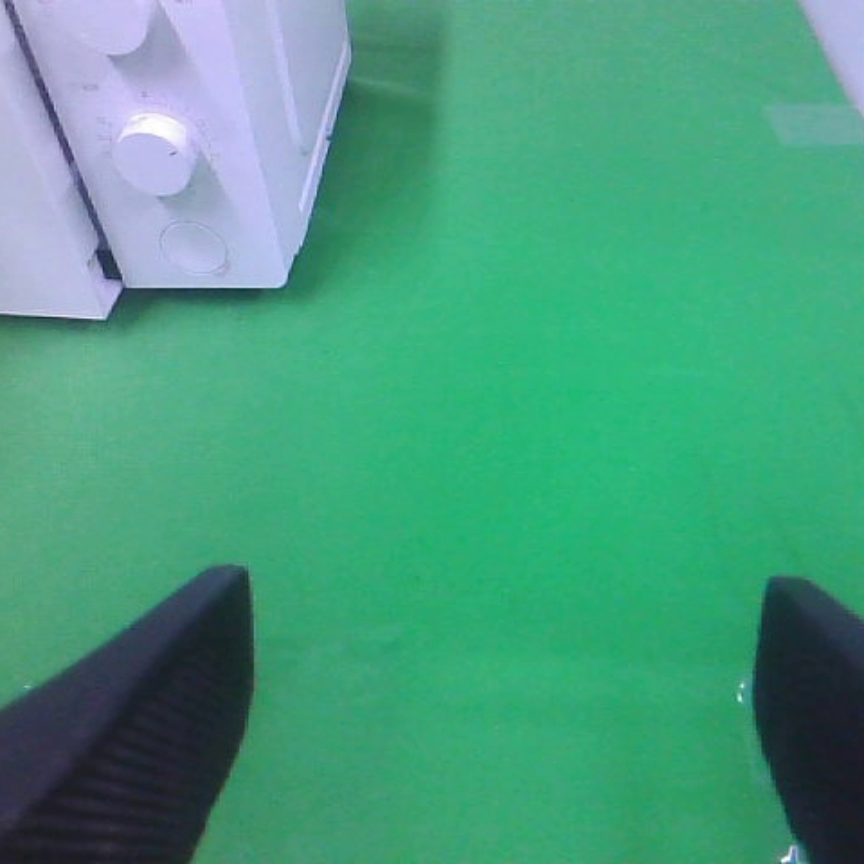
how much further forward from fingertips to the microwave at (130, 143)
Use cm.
About 34.5 cm
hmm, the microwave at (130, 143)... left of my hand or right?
Left
